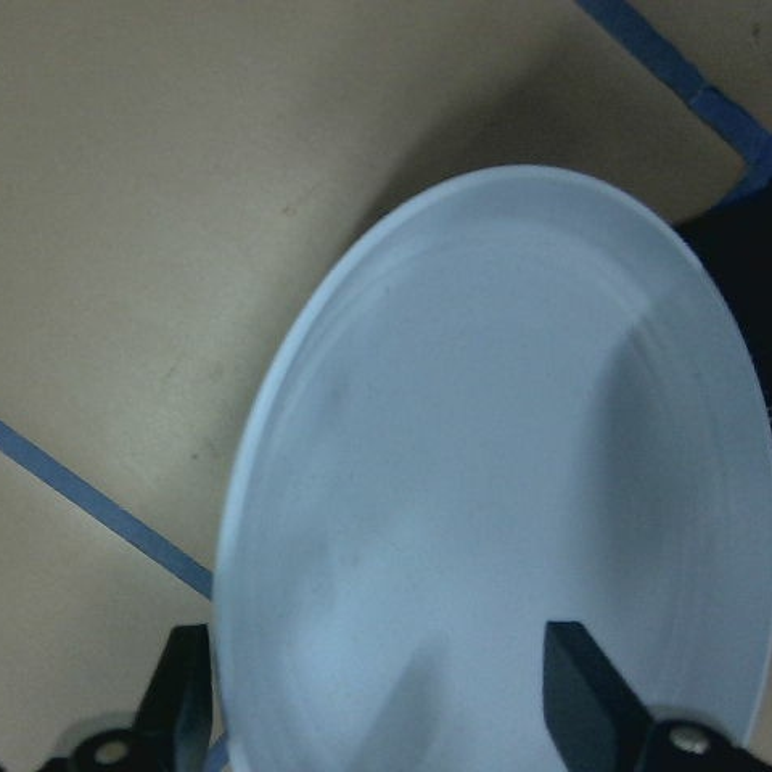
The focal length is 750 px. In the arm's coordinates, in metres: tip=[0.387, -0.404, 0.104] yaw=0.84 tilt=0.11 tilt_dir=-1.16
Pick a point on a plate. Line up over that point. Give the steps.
Plate: at (507, 435)
Where the gripper would land: (370, 569)
Offset right in the image ≈ 0.042 m
Offset up in the image ≈ 0.028 m
Image right, in the arm's axes = (cos(yaw), sin(yaw)) = (cos(0.84), sin(0.84)) = (0.667, 0.745)
Image up, in the arm's axes = (-sin(yaw), cos(yaw)) = (-0.745, 0.667)
Move = offset right · image right + offset up · image up = 0.042 · (0.667, 0.745) + 0.028 · (-0.745, 0.667) = (0.007, 0.050) m
Target = tip + move = (0.387, -0.404) + (0.007, 0.050) = (0.394, -0.354) m
Length of the move = √(0.007² + 0.050²) = 0.050 m
Lined up before the move (within 0.02 m)? 0.050 ≥ 0.02, so no
